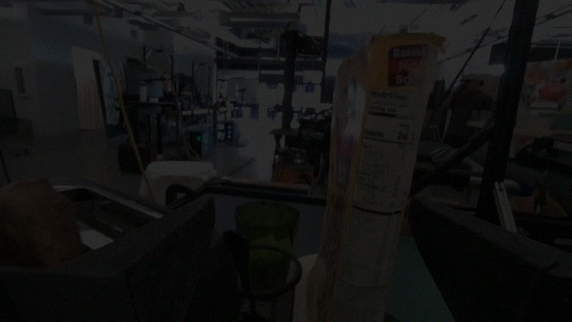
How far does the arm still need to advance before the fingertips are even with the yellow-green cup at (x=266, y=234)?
211 mm
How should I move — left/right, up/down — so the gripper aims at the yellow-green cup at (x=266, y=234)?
38 mm left, 150 mm down
